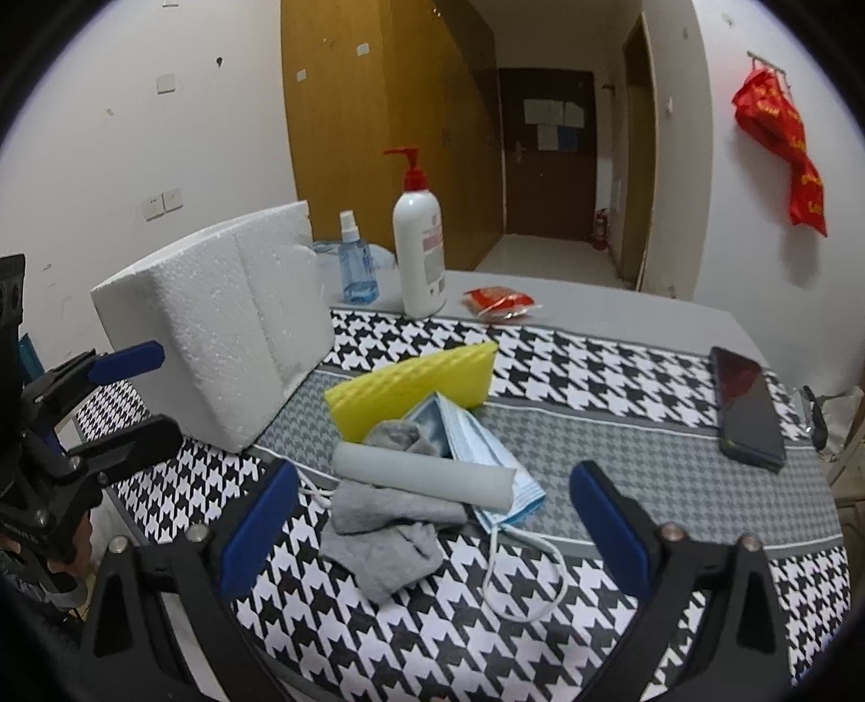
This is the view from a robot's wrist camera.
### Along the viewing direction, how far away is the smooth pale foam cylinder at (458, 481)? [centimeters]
17.1 centimeters

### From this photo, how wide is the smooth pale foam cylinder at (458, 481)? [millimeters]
22 millimeters

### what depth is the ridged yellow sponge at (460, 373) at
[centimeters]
21.0 centimeters

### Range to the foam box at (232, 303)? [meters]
0.203 meters

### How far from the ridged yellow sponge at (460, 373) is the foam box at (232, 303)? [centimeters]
16.9 centimeters

